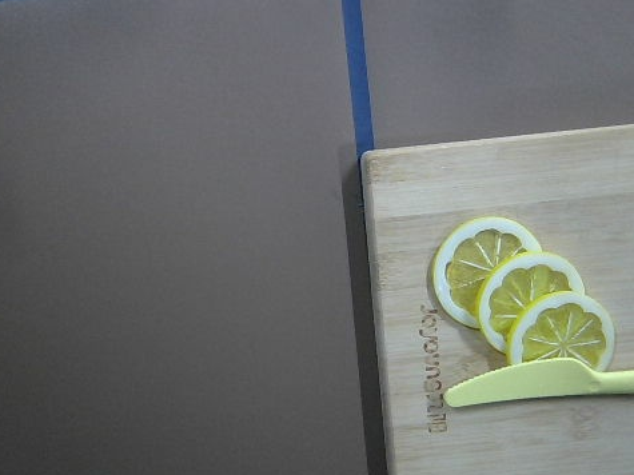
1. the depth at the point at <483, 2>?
13.2 inches
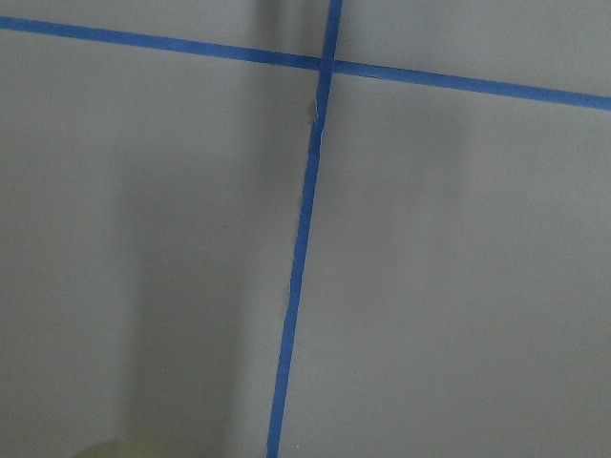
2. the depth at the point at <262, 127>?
13.8 inches
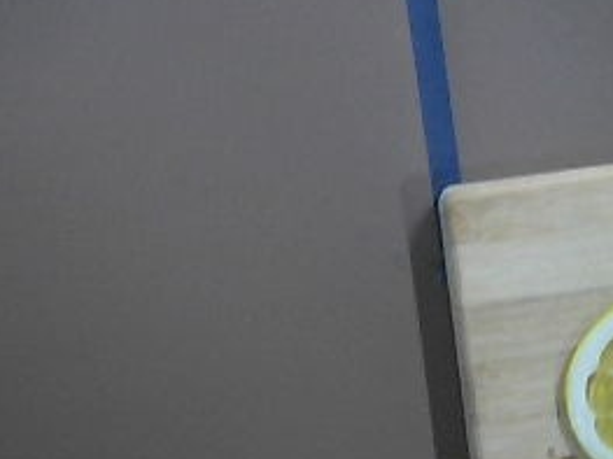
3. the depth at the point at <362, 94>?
13.7 inches
